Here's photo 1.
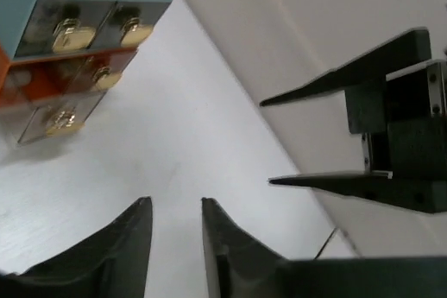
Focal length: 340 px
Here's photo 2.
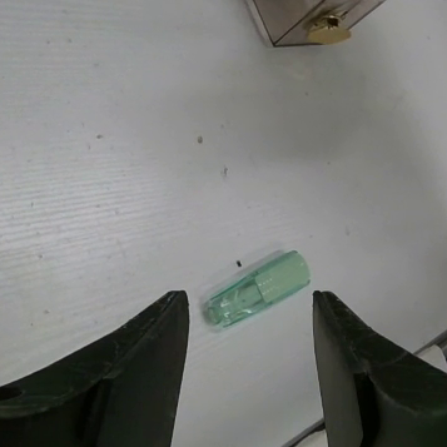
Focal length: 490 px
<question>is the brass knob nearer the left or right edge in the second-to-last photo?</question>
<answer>left</answer>
